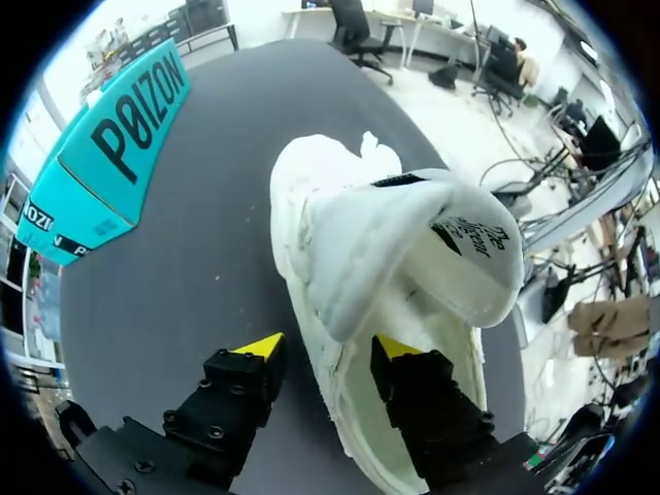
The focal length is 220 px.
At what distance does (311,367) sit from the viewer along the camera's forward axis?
6.15 inches

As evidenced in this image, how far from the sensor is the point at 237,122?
25.4 cm

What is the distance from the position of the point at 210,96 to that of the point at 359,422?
523 millimetres

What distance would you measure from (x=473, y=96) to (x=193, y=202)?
10.351 feet

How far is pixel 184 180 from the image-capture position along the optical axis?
217mm

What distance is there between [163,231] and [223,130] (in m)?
0.164

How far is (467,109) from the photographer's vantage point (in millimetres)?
1590

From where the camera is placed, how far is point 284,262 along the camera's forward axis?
0.569 ft

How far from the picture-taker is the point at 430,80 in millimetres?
1741

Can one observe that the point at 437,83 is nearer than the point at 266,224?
No

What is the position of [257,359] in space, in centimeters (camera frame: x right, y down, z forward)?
(-3.2, 4.6, 8.3)

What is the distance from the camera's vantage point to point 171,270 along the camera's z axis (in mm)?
179

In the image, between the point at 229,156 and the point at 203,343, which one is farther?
the point at 229,156

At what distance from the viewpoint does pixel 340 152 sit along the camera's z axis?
8.84 inches

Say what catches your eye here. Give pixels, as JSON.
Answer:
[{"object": "tongue", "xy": [469, 253]}, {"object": "shoe", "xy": [352, 237]}]

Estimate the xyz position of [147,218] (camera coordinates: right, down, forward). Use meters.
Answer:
(-0.228, -0.044, 0.198)

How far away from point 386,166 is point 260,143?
0.154 meters
